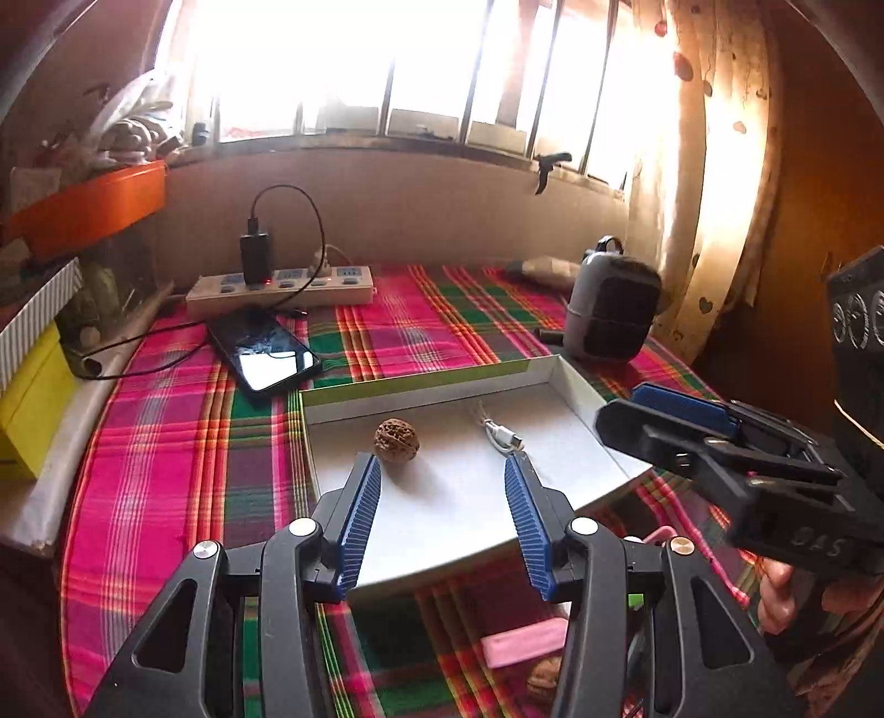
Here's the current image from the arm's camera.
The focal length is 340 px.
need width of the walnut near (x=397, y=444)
31 mm
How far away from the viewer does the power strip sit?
358 mm
